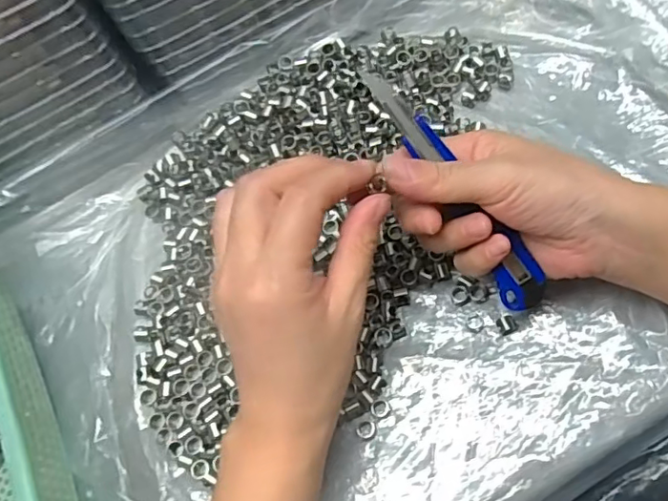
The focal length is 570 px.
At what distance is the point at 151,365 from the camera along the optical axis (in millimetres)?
354

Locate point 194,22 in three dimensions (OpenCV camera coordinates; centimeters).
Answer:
(-8.1, -13.7, 37.2)

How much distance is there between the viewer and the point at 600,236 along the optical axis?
258 millimetres

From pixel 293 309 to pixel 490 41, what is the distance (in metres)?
0.257

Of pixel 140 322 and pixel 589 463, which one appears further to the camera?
pixel 140 322

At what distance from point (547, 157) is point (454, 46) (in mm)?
163

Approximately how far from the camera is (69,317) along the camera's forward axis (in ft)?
1.264

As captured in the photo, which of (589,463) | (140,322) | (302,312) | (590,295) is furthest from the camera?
(140,322)

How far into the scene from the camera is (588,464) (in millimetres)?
285

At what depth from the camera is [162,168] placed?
40.2 cm

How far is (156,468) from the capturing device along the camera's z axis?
336mm

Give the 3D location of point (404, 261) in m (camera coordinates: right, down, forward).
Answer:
(0.044, 0.007, 0.343)

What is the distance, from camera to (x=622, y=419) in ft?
0.941

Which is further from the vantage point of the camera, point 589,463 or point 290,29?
point 290,29

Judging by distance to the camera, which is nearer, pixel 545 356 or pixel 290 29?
pixel 545 356

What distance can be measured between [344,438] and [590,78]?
10.97 inches

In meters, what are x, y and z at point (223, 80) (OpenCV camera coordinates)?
(-0.071, -0.114, 0.411)

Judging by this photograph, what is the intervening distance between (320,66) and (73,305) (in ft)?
0.725

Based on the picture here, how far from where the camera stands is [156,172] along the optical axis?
398 millimetres

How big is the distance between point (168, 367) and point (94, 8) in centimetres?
20.2

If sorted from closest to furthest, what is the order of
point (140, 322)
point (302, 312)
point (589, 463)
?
1. point (302, 312)
2. point (589, 463)
3. point (140, 322)

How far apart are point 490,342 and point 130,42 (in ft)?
0.909

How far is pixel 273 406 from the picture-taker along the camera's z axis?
25.3cm
